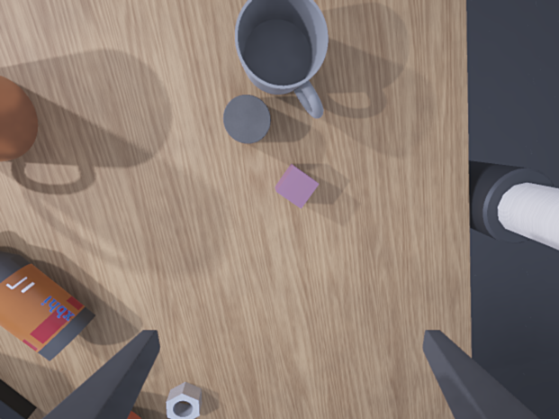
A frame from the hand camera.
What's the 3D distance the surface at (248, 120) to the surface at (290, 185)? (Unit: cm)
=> 7.6
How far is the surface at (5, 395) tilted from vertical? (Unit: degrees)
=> 0
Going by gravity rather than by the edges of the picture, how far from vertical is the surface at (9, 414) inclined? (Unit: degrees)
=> 89
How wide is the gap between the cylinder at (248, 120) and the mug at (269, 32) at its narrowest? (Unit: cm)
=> 1.0
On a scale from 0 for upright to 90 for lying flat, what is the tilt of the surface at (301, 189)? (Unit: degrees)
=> 90
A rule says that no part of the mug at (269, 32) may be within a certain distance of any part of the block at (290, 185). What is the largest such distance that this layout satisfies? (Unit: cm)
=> 5.1
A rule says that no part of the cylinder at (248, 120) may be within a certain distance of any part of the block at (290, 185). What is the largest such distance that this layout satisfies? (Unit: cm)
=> 4.2
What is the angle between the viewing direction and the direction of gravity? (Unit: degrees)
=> 13
